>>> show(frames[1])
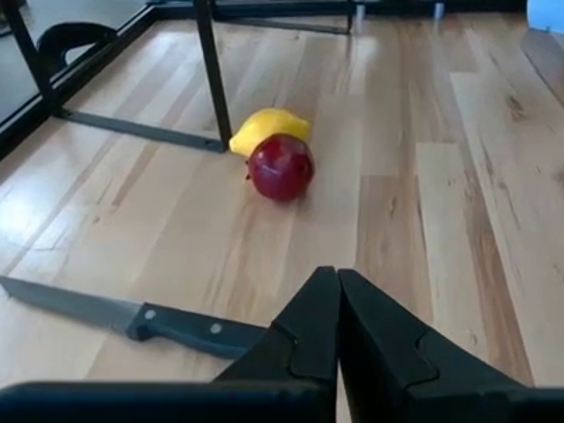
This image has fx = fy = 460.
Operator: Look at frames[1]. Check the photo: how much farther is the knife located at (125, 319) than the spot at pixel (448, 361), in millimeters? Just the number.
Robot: 195
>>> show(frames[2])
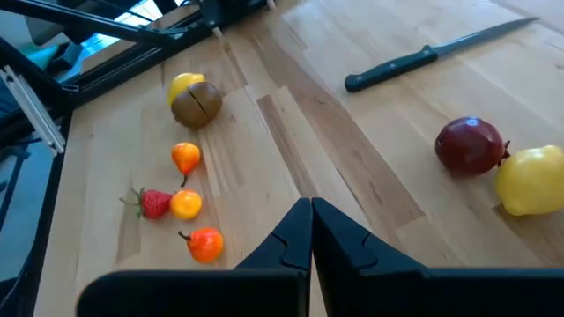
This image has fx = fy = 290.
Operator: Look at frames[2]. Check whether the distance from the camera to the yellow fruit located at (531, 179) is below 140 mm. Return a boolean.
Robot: false
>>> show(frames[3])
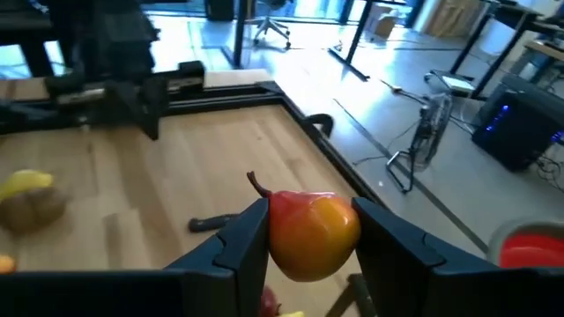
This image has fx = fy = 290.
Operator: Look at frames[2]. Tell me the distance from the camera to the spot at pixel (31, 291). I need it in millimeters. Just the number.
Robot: 322
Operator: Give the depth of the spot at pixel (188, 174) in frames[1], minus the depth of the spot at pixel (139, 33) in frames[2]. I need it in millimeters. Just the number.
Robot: -98
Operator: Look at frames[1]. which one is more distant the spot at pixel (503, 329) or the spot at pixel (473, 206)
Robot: spot at pixel (473, 206)
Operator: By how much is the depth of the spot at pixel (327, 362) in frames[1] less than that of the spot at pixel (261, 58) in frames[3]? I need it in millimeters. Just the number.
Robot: 2998
